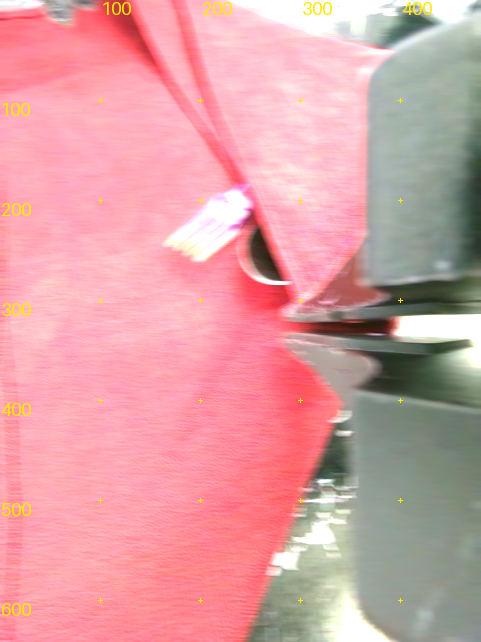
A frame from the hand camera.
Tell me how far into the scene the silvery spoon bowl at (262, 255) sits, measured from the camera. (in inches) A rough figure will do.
~7 inches.
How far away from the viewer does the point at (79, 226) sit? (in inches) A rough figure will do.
~8 inches.
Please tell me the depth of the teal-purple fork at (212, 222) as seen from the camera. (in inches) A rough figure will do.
~8 inches.
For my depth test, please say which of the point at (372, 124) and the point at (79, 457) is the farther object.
The point at (79, 457).
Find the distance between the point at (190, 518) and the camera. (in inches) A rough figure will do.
~6 inches.
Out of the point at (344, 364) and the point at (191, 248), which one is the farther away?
The point at (191, 248).
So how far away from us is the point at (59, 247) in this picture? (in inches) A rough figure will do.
~8 inches.
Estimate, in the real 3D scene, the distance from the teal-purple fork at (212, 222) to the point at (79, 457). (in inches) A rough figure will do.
~5 inches.
